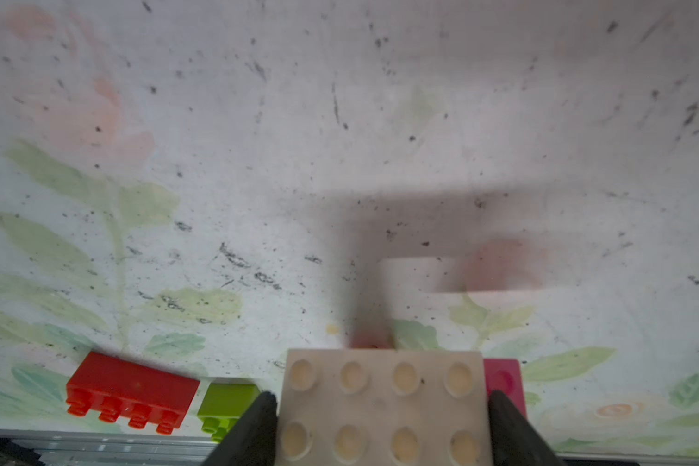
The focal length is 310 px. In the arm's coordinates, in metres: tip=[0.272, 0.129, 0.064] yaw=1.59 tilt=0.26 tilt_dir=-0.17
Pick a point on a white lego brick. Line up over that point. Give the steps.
White lego brick: pixel (386, 412)
Spot straight below the gripper: (390, 270)
Offset right in the image ≈ 0.001 m
Offset up in the image ≈ 0.014 m, ignoring height (the point only appears below the landing spot because of the viewpoint)
Image right, in the arm's axes = (cos(yaw), sin(yaw)) = (cos(1.59), sin(1.59)) = (-0.019, 1.000)
Image up, in the arm's axes = (-sin(yaw), cos(yaw)) = (-1.000, -0.019)
Move = offset right * image right + offset up * image up = 0.001 * (-0.019, 1.000) + 0.014 * (-1.000, -0.019) = (-0.014, 0.001) m
Goal = tip + move = (0.272, 0.129) + (-0.014, 0.001) = (0.258, 0.130) m
Length of the move = sqrt((-0.014)^2 + 0.001^2) = 0.014 m
Lined up to begin with (within 0.02 m)? 0.014 < 0.02, so yes
